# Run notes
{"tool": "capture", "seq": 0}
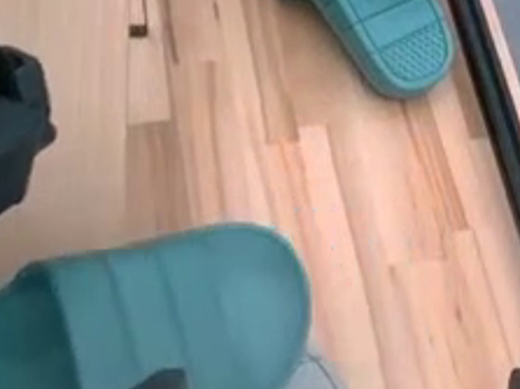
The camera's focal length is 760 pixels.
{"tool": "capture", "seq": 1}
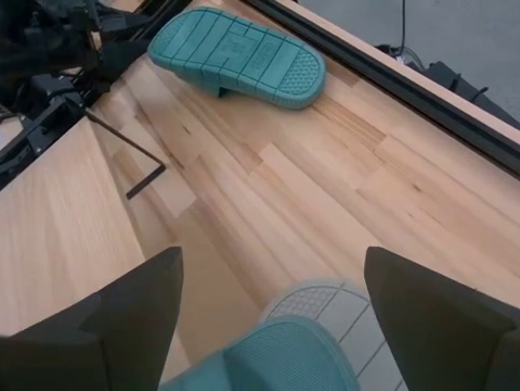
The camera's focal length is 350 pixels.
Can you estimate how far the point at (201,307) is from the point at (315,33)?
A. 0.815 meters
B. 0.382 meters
B
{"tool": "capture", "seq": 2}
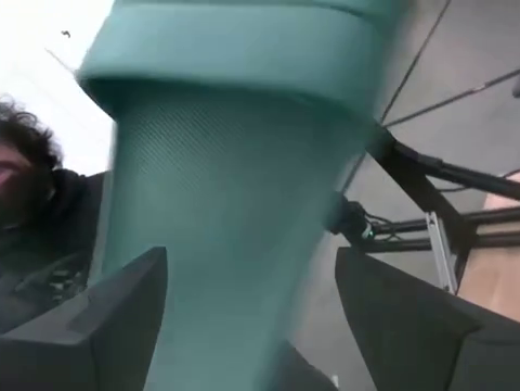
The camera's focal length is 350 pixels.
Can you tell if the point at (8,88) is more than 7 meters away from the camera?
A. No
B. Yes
A
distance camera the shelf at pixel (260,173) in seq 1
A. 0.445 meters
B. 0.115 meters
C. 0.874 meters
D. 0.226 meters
A
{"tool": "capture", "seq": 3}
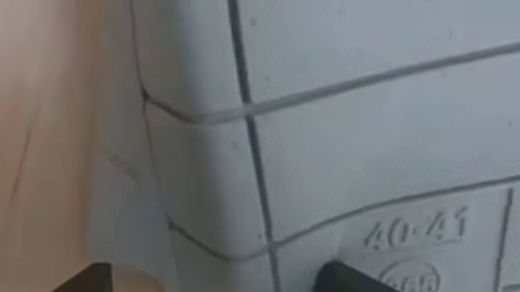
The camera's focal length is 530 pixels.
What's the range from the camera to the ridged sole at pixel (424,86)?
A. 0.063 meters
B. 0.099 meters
B
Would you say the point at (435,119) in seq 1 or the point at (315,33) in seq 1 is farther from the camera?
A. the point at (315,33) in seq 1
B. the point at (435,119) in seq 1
A
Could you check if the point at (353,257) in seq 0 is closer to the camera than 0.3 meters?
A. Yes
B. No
B
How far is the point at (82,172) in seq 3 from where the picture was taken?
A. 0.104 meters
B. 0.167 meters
A
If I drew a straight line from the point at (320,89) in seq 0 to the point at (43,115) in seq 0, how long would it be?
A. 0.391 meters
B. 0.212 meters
A
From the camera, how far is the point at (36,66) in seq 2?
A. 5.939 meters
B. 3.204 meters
B
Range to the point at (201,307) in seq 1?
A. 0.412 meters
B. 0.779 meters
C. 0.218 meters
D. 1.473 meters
A
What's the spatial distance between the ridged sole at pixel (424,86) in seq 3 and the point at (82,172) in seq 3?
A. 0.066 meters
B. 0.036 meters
A
